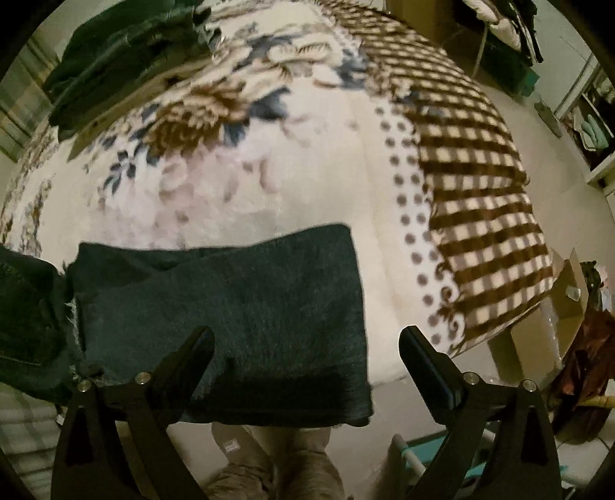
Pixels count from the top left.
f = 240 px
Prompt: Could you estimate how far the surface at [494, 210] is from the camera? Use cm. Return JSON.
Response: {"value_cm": 20.3}

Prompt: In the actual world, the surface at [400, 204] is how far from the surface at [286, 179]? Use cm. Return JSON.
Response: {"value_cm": 10.8}

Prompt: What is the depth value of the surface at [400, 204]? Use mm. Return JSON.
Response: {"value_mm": 205}

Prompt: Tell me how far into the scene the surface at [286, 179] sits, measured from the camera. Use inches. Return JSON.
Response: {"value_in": 8.0}

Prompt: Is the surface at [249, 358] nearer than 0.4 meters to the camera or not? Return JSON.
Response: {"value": true}

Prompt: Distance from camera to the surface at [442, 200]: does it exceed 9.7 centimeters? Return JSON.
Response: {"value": true}

